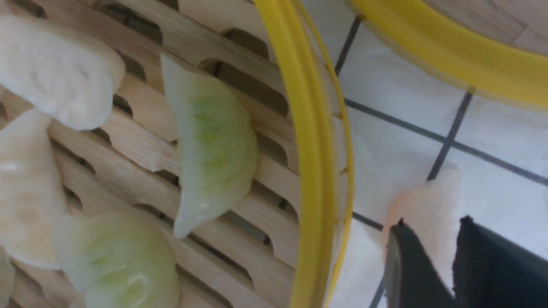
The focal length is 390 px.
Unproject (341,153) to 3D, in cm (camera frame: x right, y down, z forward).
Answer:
(2.1, -0.3, 13.6)

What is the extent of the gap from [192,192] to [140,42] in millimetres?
60

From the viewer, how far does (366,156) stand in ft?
0.479

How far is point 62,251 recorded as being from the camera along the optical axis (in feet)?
0.428

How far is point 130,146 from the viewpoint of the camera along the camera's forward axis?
144mm

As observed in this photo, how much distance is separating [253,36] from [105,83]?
0.165 feet

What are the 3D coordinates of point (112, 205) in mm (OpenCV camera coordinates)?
(-65, 17, 149)

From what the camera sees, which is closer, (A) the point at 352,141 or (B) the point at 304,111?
(B) the point at 304,111

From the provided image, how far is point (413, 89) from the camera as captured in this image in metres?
0.140

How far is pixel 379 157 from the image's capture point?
0.145 meters

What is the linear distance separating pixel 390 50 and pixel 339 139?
38 mm

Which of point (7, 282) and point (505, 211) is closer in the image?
point (505, 211)

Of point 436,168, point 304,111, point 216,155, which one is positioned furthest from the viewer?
point 436,168

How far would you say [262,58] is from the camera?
0.126 metres

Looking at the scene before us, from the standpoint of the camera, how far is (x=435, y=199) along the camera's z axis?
138mm

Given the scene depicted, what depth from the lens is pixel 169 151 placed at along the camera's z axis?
14.0 cm

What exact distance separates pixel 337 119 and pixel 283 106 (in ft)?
0.067
